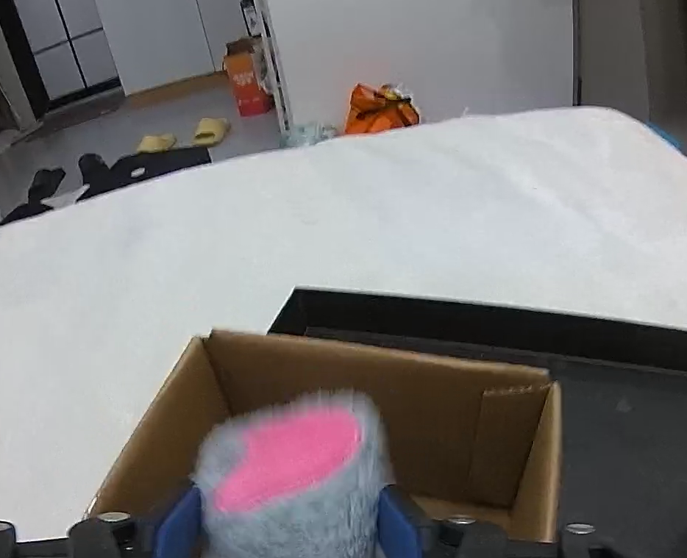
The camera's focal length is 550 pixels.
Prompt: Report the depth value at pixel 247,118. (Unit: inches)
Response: 80.8 inches

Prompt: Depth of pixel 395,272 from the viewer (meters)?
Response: 0.420 meters

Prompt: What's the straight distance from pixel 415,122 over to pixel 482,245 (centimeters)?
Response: 102.8 centimeters

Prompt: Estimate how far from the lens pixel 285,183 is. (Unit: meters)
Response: 0.569 meters

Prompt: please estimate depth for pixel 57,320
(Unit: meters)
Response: 0.435 meters

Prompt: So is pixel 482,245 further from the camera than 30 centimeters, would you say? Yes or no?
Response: yes

